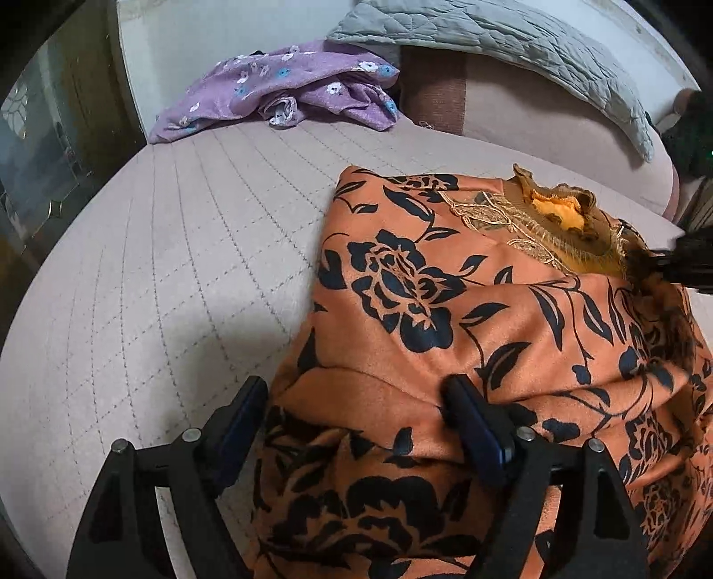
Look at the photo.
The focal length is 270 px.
### Estimate how far from the lens the orange garment at pixel column 424, row 290 is.
~12.9 cm.

### How much distance lies between the orange garment at pixel column 424, row 290 and the purple flowered garment at pixel column 285, row 93, point to point?
~33.3 cm.

### From where this photo was taken, how far away is the purple flowered garment at pixel column 285, row 93?
~27.2 cm.

### Looking at this photo, is the quilted beige bed cover at pixel column 156, row 267 farther from the camera than the beige backrest at pixel column 534, row 120?
No.

### Where along the depth axis is pixel column 202, row 251, counting from the camera?
~17.2 cm.

### Range to pixel column 475, row 229?
~18.4 cm.

### Which sits further from the lens, pixel column 491, row 192 or pixel column 388, row 273?
Pixel column 491, row 192.

